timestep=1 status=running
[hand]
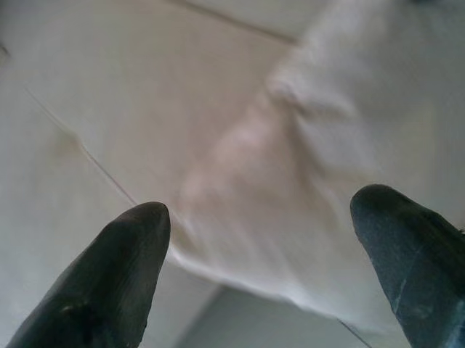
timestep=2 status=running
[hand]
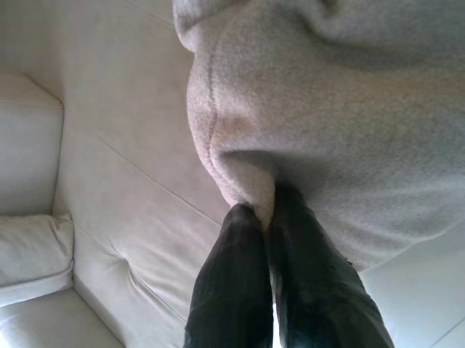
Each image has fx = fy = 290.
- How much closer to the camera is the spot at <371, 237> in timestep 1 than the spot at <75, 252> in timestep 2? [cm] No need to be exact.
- 69 cm
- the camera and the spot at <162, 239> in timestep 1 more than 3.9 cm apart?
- yes
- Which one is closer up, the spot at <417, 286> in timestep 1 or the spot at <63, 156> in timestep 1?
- the spot at <417, 286> in timestep 1
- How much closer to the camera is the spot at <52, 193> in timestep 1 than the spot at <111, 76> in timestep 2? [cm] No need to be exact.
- 14 cm
